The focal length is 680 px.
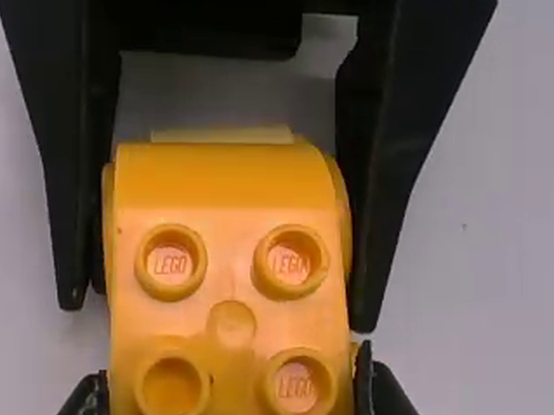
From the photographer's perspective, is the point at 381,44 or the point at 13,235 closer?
the point at 381,44

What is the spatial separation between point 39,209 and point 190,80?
59 millimetres

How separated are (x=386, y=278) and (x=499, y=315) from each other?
1.83 inches

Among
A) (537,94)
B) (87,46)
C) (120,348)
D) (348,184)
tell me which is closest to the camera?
(120,348)

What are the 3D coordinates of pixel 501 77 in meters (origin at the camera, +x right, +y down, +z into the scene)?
(0.069, -0.041, 0.218)

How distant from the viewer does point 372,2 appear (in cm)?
15.4

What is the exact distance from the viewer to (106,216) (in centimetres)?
10.5

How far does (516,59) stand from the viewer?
0.222 metres

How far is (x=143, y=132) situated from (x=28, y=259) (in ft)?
0.157

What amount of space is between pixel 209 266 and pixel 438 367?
0.101 m

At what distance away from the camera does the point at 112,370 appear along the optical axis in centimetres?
8.6

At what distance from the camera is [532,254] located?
19.3 cm

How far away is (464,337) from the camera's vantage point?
0.180 metres

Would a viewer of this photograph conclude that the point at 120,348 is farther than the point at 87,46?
No

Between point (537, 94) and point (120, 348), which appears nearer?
point (120, 348)

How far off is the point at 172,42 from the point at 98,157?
51mm

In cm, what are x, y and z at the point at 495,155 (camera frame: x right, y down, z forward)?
(6.3, -1.5, 20.5)

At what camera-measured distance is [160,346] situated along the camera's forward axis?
0.086 metres

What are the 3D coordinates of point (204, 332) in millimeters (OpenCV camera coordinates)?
(-10, 16, 89)

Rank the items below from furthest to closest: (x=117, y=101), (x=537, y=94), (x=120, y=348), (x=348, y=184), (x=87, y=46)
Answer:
(x=537, y=94) > (x=117, y=101) > (x=348, y=184) > (x=87, y=46) > (x=120, y=348)

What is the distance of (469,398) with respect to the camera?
17.4cm

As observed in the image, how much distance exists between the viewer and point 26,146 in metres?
0.182
